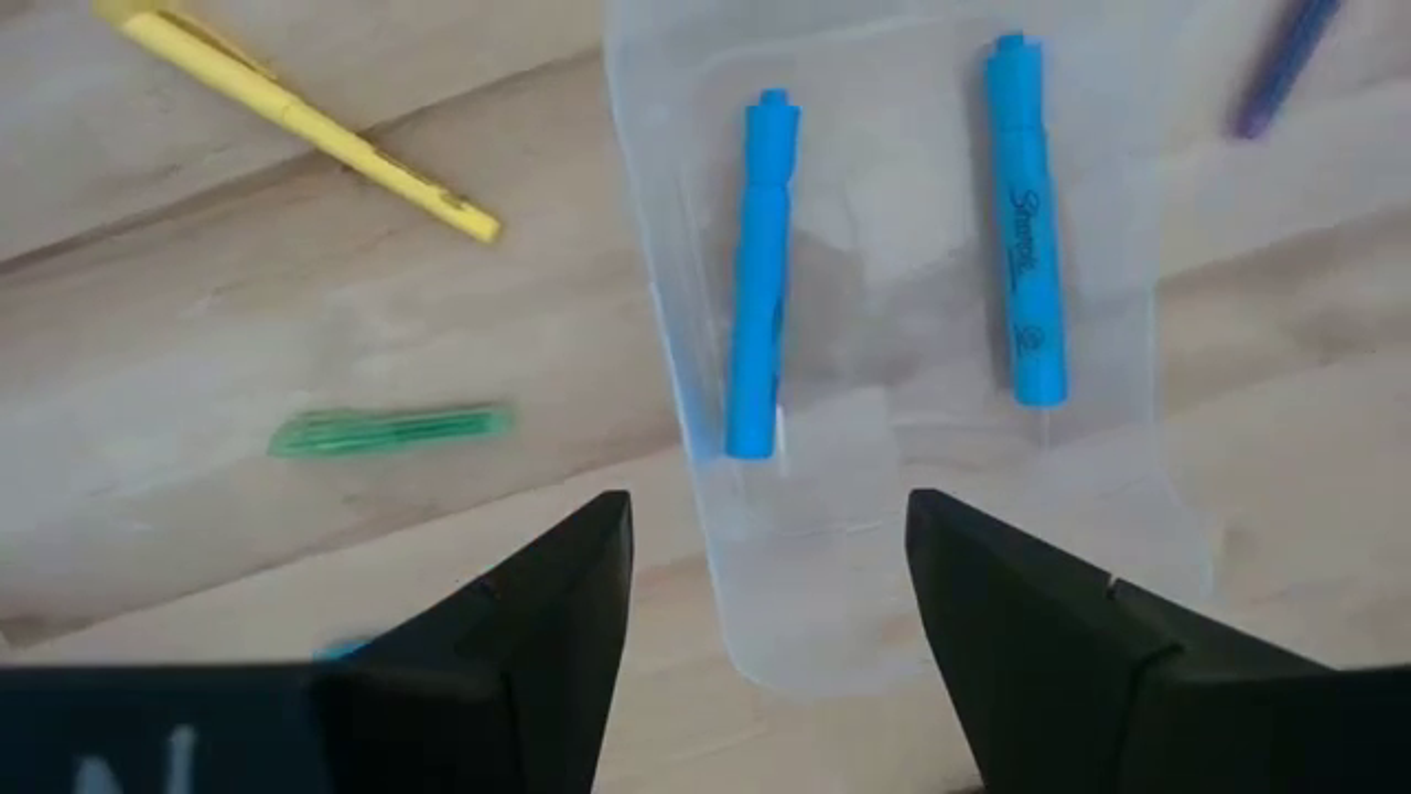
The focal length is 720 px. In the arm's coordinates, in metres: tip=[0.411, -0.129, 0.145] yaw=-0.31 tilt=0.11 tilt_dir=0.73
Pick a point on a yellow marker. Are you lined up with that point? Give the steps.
Yellow marker: at (179, 34)
Spot straight below the gripper: (717, 350)
Offset right in the picture ≈ -0.169 m
Offset up in the picture ≈ 0.104 m
Picture right, in the arm's axes = (cos(yaw), sin(yaw)) = (cos(-0.31), sin(-0.31)) = (0.952, -0.305)
Picture up, in the arm's axes = (-sin(yaw), cos(yaw)) = (0.305, 0.952)
Move = offset right * picture right + offset up * picture up = -0.169 * (0.952, -0.305) + 0.104 * (0.305, 0.952) = (-0.129, 0.151) m
New position = tip + move = (0.411, -0.129) + (-0.129, 0.151) = (0.282, 0.022) m
Length of the move = sqrt((-0.129)^2 + 0.151^2) = 0.199 m
Lined up (within 0.02 m)? 0.199 >= 0.02, so no
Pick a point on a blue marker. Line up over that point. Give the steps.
Blue marker: at (1017, 62)
Spot straight below the gripper: (717, 350)
Offset right in the picture ≈ 0.091 m
Offset up in the picture ≈ 0.092 m
Picture right, in the arm's axes = (cos(yaw), sin(yaw)) = (cos(-0.31), sin(-0.31)) = (0.952, -0.305)
Picture up, in the arm's axes = (-sin(yaw), cos(yaw)) = (0.305, 0.952)
Move = offset right * picture right + offset up * picture up = 0.091 * (0.952, -0.305) + 0.092 * (0.305, 0.952) = (0.115, 0.060) m
New position = tip + move = (0.411, -0.129) + (0.115, 0.060) = (0.526, -0.069) m
Length of the move = sqrt(0.115^2 + 0.060^2) = 0.130 m
Lined up already (within 0.02 m)? 0.130 >= 0.02, so no
